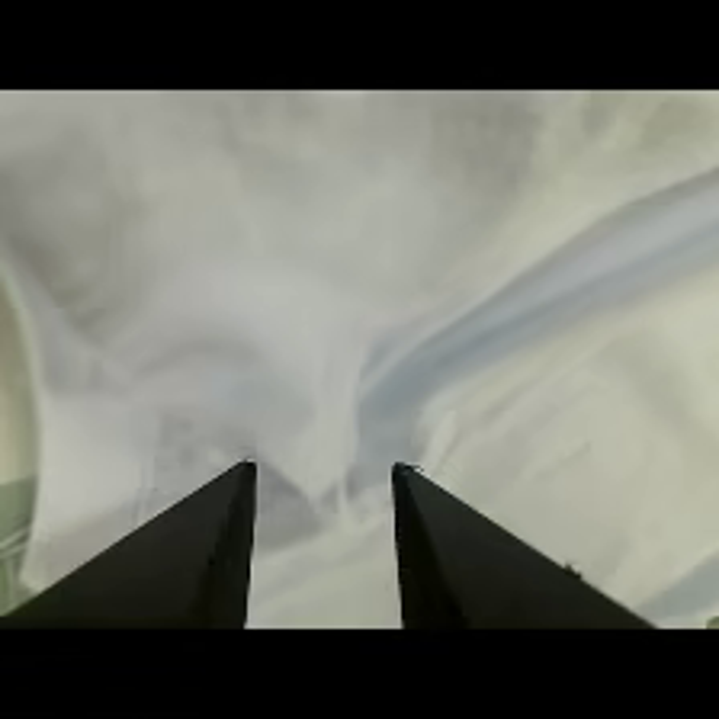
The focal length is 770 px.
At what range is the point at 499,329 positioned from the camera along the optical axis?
0.233 meters

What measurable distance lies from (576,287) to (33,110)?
0.162 m

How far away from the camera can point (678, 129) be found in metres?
0.220

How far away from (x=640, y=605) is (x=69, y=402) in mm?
307

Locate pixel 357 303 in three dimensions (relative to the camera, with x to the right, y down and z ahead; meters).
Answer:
(0.006, -0.018, 0.204)

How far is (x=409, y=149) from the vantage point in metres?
0.184

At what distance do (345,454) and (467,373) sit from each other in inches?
1.77

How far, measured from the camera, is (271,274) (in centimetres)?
18.7

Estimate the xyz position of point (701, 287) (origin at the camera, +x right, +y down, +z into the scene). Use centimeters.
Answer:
(12.6, -2.9, 26.5)

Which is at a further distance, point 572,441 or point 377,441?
point 572,441

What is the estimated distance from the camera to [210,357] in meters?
0.193

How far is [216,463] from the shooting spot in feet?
0.697

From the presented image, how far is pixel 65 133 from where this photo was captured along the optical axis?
0.149 meters

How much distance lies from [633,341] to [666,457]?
0.246 ft

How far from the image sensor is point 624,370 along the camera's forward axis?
272 millimetres

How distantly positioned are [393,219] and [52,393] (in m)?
0.092

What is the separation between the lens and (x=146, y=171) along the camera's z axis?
0.525 feet

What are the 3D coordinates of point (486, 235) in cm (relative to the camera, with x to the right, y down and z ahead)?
(4.1, -3.7, 21.0)

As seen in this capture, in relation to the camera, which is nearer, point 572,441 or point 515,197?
point 515,197

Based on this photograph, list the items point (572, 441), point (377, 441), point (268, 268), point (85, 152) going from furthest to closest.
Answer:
point (572, 441), point (377, 441), point (268, 268), point (85, 152)

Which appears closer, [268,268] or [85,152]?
[85,152]

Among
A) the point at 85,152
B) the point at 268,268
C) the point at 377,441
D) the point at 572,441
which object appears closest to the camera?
the point at 85,152

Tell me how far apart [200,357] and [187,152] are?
0.053 metres
